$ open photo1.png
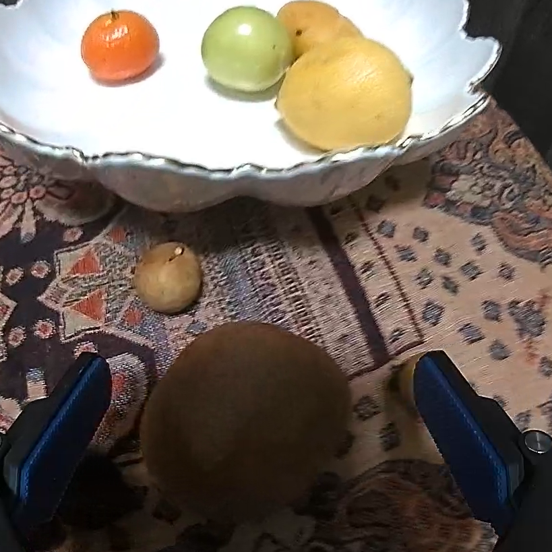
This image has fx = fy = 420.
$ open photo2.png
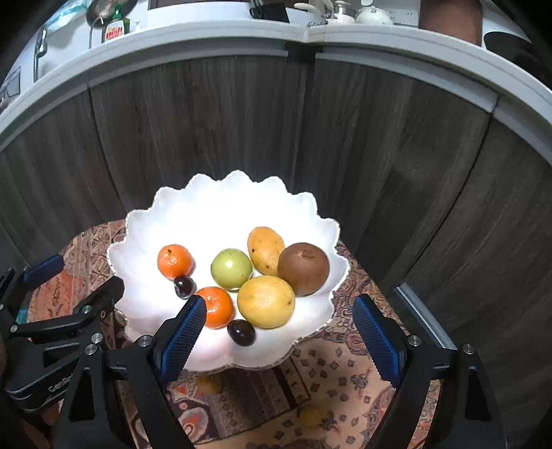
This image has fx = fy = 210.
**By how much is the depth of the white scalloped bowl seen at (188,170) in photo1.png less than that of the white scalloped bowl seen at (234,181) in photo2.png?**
20.9 centimetres.

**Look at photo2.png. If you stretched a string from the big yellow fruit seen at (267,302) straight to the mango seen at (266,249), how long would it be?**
8.1 centimetres.

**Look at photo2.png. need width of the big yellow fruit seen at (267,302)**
5.8 centimetres.

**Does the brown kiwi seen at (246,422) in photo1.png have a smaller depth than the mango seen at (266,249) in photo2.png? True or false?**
True.

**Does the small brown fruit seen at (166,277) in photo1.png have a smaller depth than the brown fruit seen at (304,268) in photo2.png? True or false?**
True.

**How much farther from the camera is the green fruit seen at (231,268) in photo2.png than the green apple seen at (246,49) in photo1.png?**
3.4 centimetres.

